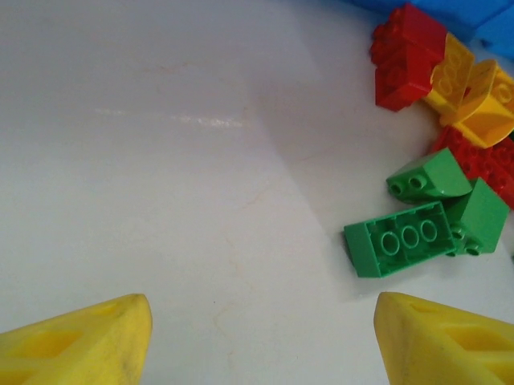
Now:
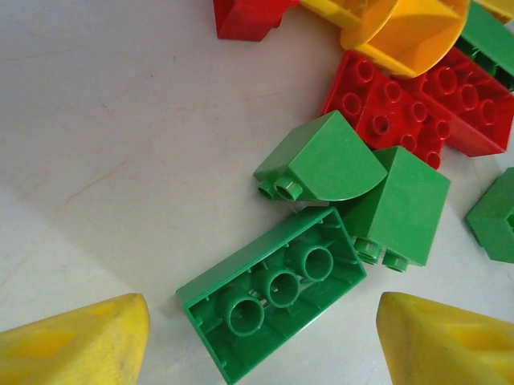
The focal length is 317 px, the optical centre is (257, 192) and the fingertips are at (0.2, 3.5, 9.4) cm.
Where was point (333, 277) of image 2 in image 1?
[435, 243]
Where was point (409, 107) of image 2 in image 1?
[482, 163]
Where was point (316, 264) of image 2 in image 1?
[426, 231]
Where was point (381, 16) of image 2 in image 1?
[471, 109]
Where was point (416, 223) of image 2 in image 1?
[489, 224]
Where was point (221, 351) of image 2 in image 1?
[377, 256]
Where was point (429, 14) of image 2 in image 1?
[497, 114]
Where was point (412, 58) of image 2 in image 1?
[485, 137]
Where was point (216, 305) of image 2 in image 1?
[377, 230]
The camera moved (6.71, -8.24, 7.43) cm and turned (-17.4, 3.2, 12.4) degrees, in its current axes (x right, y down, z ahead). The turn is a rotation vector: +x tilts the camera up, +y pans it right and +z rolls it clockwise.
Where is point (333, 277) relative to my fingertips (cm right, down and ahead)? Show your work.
In image 1: (435, 243)
Lens distortion: small
With the camera's turn undone = (435, 243) rotated by (17.4, -3.2, -12.4) degrees = (411, 109)
Disparity in y = 109 - 277 = -168 px
Pixels from centre = 109 - 192 = -83 px
Depth = (focal length * move down - pixels from centre * move ahead) / disparity = (317 * (-8.24) - (-83) * 7.43) / (-168) = (-2612.08 - (-616.69)) / (-168) = -1995.39 / (-168) = 11.9 cm
Right of the camera = (x - centre x) * depth / focal length = (333 - 257) * 11.9 / 317 = 2.9 cm
Down from the camera = (y - centre y) * depth / focal length = (277 - 192) * 11.9 / 317 = 3.2 cm
Offset = (right, down, depth) - fingertips = (2.9, 3.2, 11.9) - (0.2, 3.5, 9.4) = (2.7, -0.3, 2.5) cm
Between the fingers? no
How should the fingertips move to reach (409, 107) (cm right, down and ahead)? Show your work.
In image 1: (482, 163)
Lens distortion: small
With the camera's turn undone = (482, 163) rotated by (17.4, -3.2, -12.4) degrees = (455, 13)
Disparity in y = 13 - 107 = -94 px
Pixels from centre = 13 - 192 = -179 px
Depth = (focal length * move down - pixels from centre * move ahead) / disparity = (317 * (-8.24) - (-179) * 7.43) / (-94) = (-2612.08 - (-1329.97)) / (-94) = -1282.11 / (-94) = 13.6 cm
Right of the camera = (x - centre x) * depth / focal length = (409 - 257) * 13.6 / 317 = 6.5 cm
Down from the camera = (y - centre y) * depth / focal length = (107 - 192) * 13.6 / 317 = -3.6 cm
Offset = (right, down, depth) - fingertips = (6.5, -3.6, 13.6) - (0.2, 3.5, 9.4) = (6.3, -7.1, 4.2) cm
Between the fingers? no
